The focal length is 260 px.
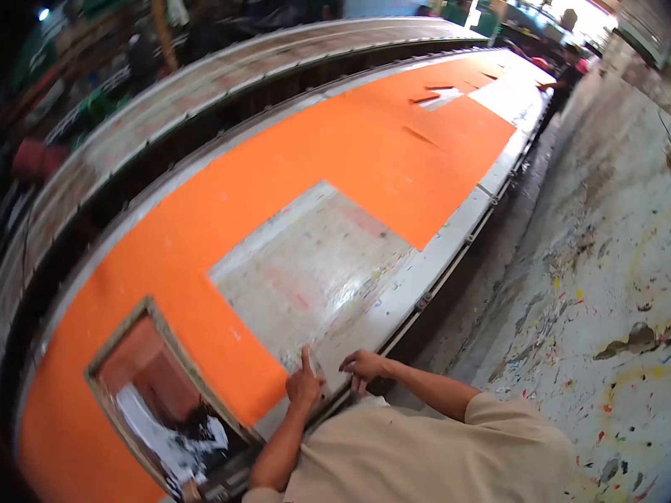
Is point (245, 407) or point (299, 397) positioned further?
point (245, 407)

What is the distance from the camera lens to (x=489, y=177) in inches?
40.87

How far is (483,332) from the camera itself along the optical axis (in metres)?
1.210

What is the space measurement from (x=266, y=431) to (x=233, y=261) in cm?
54.4

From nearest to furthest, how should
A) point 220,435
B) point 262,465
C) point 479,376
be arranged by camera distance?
1. point 262,465
2. point 220,435
3. point 479,376

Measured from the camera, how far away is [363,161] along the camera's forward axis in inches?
39.71

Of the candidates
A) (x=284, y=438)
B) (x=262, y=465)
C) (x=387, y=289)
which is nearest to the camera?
(x=262, y=465)

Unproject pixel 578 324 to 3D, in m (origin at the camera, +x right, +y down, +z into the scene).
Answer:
(0.736, 0.222, 0.498)

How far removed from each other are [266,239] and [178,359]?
488mm

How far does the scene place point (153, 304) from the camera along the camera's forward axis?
616mm

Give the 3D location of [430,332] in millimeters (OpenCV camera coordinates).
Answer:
(608, 523, 1526)

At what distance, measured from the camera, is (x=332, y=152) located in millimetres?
1016

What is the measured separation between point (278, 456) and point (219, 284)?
57.4 centimetres

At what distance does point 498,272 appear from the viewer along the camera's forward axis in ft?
5.112

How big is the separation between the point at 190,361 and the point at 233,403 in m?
0.172

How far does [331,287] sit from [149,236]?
881 millimetres

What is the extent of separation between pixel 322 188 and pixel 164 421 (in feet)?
3.266

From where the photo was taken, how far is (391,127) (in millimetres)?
1016

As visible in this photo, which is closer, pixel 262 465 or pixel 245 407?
pixel 262 465

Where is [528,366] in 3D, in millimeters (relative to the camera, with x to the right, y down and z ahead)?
(639, 385, 616)

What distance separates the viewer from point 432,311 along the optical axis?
166.7 cm

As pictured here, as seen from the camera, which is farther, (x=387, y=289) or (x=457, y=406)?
(x=387, y=289)

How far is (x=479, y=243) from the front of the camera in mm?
1896
